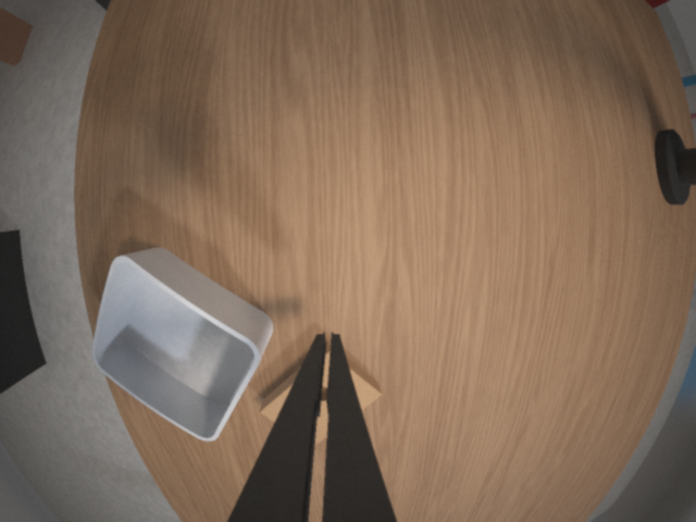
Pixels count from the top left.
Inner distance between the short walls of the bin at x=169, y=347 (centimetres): 9.0
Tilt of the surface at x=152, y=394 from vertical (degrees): 0
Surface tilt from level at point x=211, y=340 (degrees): 0
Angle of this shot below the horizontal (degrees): 80
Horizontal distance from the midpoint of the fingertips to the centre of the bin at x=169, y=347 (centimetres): 9.3
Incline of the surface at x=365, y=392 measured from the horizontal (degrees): 1
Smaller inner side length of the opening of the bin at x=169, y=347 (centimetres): 7.8
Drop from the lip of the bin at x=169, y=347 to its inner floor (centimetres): 3.6
